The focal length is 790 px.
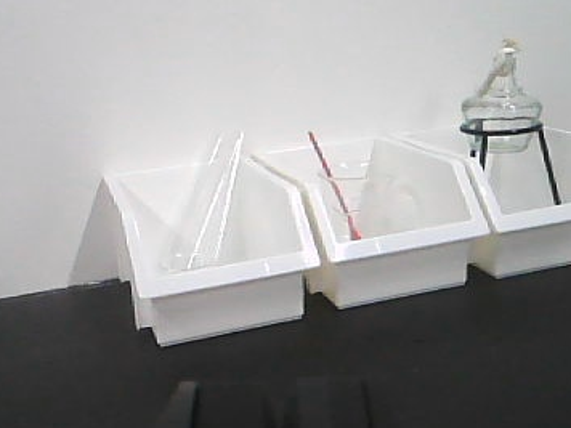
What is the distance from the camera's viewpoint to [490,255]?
2.430 ft

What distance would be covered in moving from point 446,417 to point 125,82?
18.62 inches

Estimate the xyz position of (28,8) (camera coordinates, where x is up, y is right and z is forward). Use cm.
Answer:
(19.4, -24.4, 75.6)

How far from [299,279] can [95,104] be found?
28.8cm

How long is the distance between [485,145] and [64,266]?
444mm

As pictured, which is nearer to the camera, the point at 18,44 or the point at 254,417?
the point at 254,417

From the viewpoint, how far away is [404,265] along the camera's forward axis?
700 millimetres

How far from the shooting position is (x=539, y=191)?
83.4cm

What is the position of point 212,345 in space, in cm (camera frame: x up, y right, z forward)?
(-10.8, -6.0, 64.8)

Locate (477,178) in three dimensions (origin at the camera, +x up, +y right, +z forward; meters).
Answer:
(0.032, 0.174, 0.723)

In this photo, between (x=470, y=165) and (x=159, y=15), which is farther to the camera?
(x=159, y=15)

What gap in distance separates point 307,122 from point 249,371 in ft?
1.156

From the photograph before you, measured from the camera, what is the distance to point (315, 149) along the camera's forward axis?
33.04 inches

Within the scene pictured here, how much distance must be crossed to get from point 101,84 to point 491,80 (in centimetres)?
38.4

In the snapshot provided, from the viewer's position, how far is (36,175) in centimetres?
79.1

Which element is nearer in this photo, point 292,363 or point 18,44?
point 292,363

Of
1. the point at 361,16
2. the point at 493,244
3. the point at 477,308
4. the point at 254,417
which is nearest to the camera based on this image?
the point at 254,417

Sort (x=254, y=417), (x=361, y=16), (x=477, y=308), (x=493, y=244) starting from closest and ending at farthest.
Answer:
(x=254, y=417), (x=477, y=308), (x=493, y=244), (x=361, y=16)

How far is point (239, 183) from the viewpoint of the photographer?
81.1 cm

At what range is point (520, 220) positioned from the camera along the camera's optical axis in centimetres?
71.1

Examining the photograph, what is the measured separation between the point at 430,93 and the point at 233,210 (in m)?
0.274

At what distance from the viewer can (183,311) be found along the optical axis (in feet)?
2.120

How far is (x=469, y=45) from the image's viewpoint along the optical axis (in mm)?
908
